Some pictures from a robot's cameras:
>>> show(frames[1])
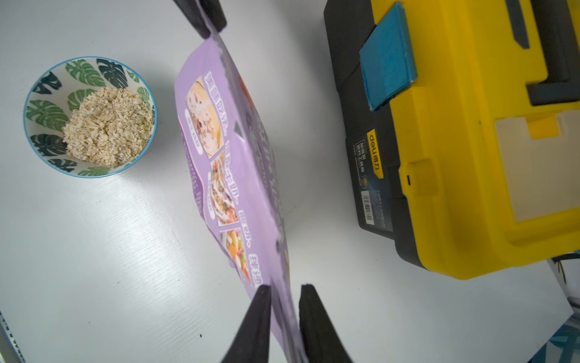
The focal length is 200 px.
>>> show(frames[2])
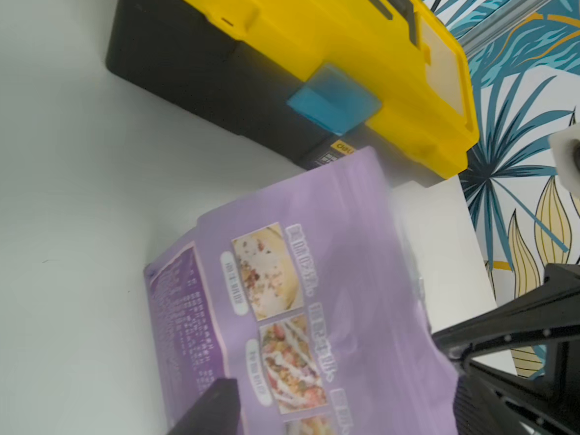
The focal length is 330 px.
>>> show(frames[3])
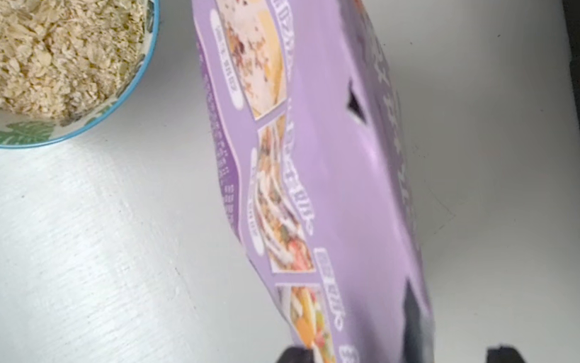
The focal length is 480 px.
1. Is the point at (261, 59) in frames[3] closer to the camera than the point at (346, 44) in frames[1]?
Yes
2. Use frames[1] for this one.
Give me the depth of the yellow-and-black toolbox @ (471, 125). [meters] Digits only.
0.139
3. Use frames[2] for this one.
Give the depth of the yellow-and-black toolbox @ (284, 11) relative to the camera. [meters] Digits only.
0.228
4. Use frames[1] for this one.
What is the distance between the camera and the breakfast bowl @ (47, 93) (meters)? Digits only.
0.215
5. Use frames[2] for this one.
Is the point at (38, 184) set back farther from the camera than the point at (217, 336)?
Yes
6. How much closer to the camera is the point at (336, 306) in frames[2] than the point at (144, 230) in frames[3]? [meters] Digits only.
0.156
